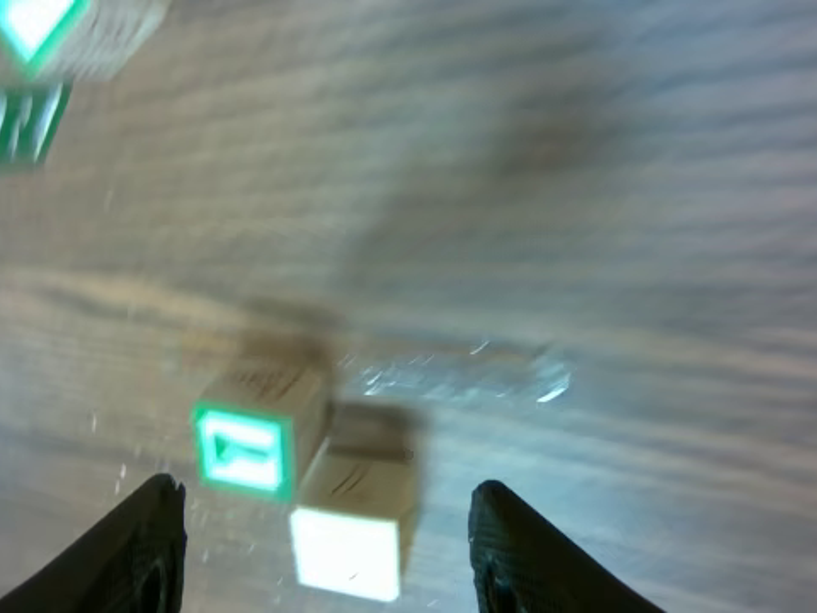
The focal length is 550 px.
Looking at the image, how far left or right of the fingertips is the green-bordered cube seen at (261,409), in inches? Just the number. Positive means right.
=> -0.9
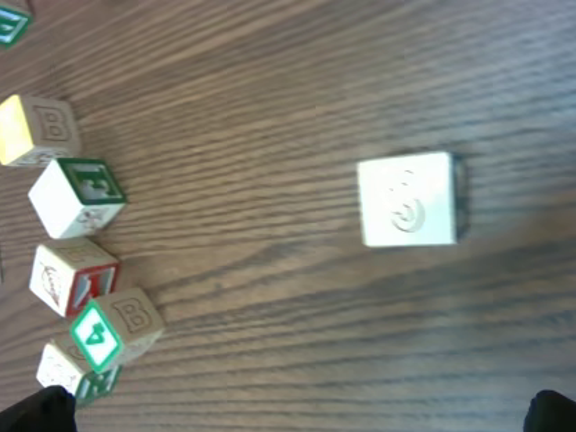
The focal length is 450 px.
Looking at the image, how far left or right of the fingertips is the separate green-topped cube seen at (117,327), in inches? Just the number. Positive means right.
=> -3.8
